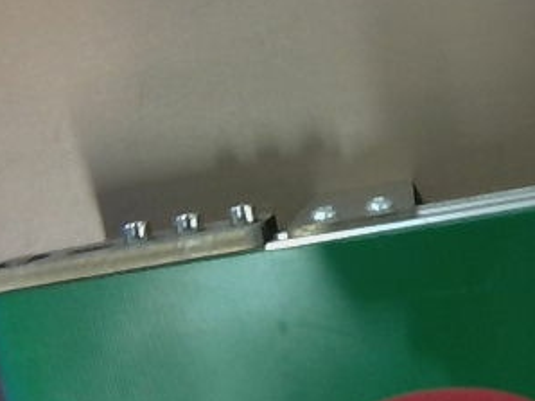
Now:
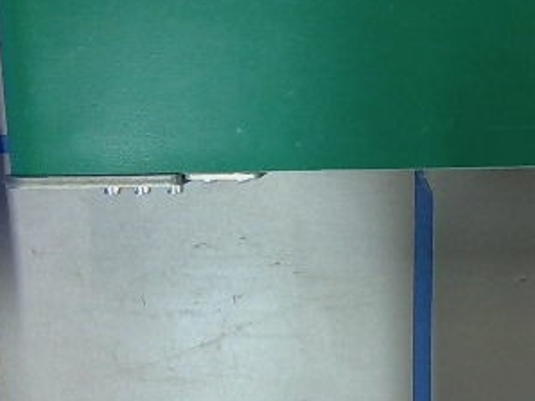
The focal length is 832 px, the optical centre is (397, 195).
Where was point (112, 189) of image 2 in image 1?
out of view
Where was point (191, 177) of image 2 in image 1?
out of view
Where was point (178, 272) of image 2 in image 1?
out of view
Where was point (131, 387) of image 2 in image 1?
out of view
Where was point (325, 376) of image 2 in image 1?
out of view
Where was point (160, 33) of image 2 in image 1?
out of view
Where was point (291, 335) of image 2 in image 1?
out of view
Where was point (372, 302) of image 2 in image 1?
out of view
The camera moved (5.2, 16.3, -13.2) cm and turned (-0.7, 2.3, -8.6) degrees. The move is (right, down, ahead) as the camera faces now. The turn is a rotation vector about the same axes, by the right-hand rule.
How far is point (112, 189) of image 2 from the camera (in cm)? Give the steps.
Same point in image 1: out of view, so can't triangulate
Estimated depth ≈ 37.3 cm
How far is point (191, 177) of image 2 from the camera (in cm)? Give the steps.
Same point in image 1: out of view, so can't triangulate
Estimated depth ≈ 37.0 cm
